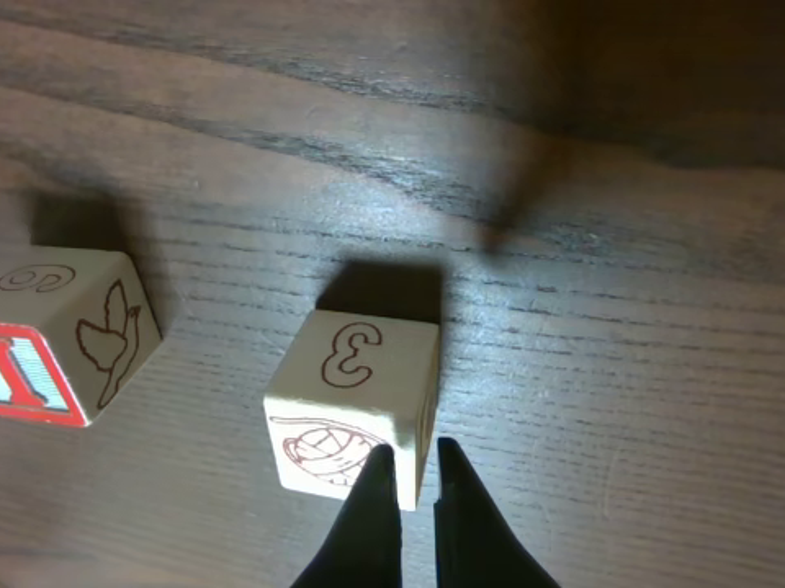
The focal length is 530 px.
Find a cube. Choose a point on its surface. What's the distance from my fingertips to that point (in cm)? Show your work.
Where the fingertips would meet: at (401, 486), depth ~ 9.5 cm
Cube: at (44, 334), depth ~ 10.7 cm
Ahead = object depth - fingertip depth = 10.7 - 9.5 = 1.2 cm
Right of the fingertips ~ -7.3 cm
Down from the fingertips ~ -2.6 cm
Straight-line distance = sqrt(ahead**2 + right**2 + down**2) = sqrt(1.2**2 + (-7.3)**2 + (-2.6)**2) = 7.8 cm
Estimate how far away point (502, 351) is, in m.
0.122
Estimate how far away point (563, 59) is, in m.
0.086
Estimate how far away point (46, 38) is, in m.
0.102
